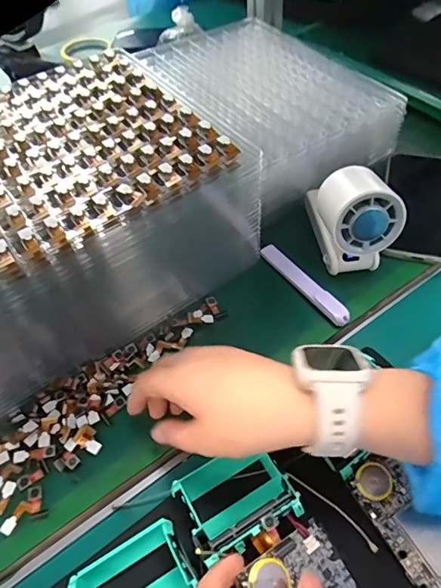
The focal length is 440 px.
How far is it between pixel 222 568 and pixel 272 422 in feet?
0.292

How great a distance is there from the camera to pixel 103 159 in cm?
33.9

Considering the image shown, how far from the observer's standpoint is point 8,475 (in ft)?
1.067

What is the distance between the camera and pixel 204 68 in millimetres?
551

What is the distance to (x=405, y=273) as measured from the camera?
0.438 metres

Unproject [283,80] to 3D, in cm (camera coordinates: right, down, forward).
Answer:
(7.7, -25.9, 53.8)

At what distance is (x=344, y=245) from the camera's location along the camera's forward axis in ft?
1.252

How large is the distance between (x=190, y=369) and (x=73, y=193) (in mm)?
152

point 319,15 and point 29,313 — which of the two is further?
point 319,15

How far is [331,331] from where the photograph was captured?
393 mm

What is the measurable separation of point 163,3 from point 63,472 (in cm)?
100.2

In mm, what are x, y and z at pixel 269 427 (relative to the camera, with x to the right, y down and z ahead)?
(28, 76, 254)

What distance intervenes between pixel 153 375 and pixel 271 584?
140 mm

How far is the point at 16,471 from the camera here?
0.327 m

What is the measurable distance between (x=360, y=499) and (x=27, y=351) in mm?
286

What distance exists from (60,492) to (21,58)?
2.063ft

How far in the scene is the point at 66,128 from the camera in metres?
0.363

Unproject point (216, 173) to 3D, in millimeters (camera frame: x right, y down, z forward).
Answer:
(-3, -92, 338)

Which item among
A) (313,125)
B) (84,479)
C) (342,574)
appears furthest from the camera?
(313,125)

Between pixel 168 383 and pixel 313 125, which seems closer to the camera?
pixel 168 383

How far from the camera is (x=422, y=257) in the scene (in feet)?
1.403

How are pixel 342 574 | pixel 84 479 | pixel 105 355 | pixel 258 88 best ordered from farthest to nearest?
pixel 258 88
pixel 105 355
pixel 84 479
pixel 342 574

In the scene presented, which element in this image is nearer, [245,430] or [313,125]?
[245,430]
